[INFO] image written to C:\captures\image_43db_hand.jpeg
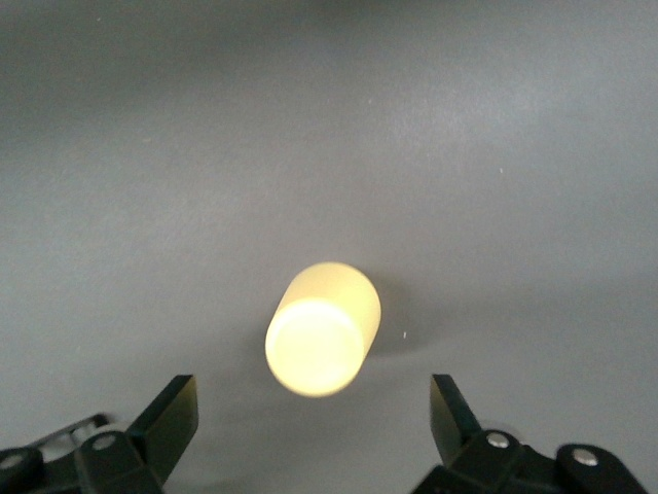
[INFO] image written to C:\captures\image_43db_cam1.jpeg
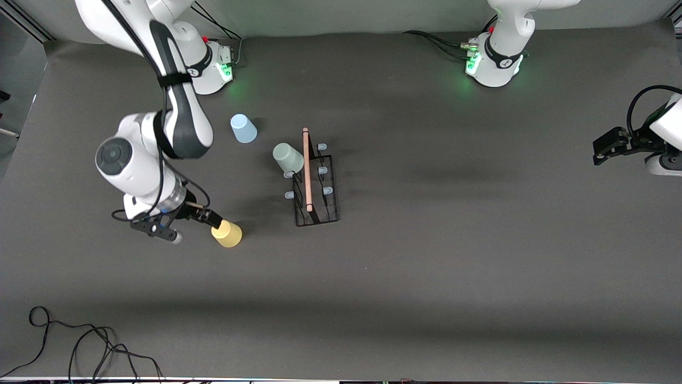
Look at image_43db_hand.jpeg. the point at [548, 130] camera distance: 285 mm
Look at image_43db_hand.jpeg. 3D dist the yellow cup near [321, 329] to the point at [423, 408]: 141 mm
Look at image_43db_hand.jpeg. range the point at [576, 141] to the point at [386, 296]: 178 mm
